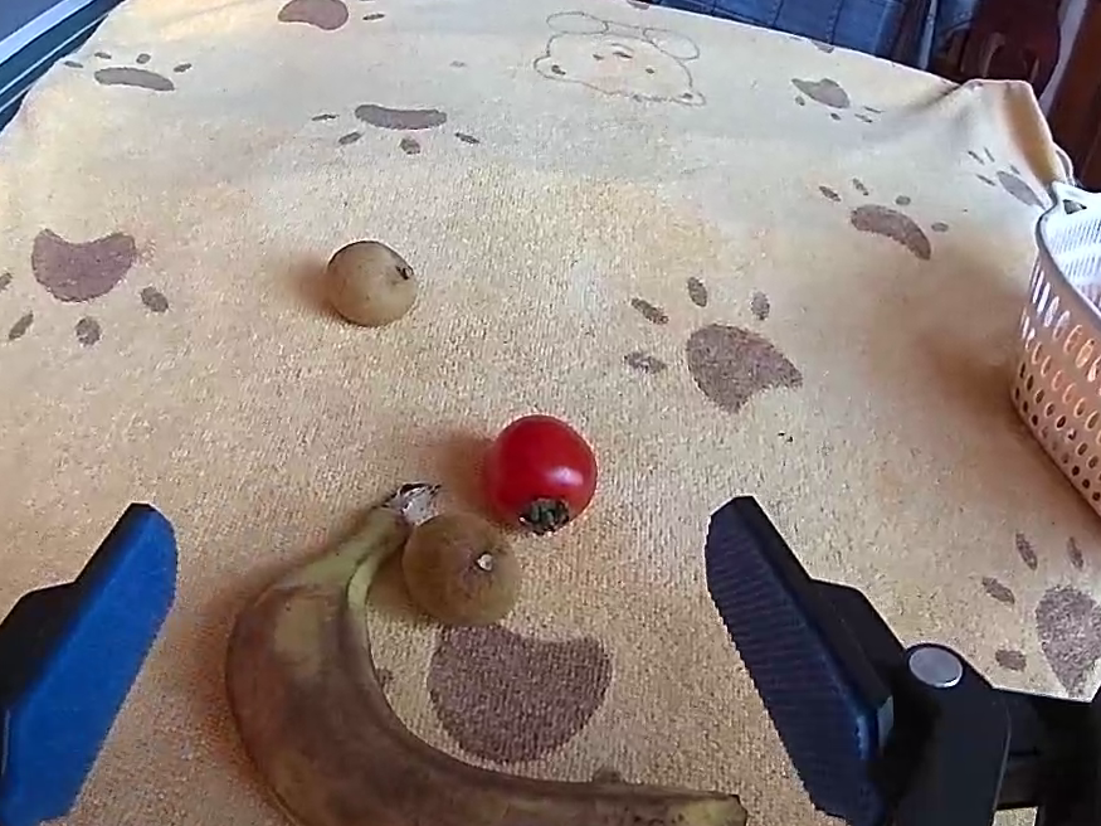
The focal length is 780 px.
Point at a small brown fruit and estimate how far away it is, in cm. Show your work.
Location: (458, 562)
Opposite edges: (403, 569), (519, 569)
Apparent size = 519 - 403 = 116 px
Actual size ≈ 2.6 cm
Distance from the camera = focal length × actual size / apparent size = 780 × 2.6 / 116 = 17.5 cm
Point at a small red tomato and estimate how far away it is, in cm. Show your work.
Location: (535, 466)
Opposite edges: (488, 452), (593, 493)
Apparent size = √((593 - 488)² + (493 - 452)²) = 113 px
Actual size ≈ 2.9 cm
Distance from the camera = focal length × actual size / apparent size = 780 × 2.9 / 113 = 20.0 cm
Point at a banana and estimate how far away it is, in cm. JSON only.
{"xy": [423, 824], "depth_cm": 11.4}
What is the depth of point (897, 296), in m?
0.287
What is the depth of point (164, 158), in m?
0.304
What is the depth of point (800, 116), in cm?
41.6
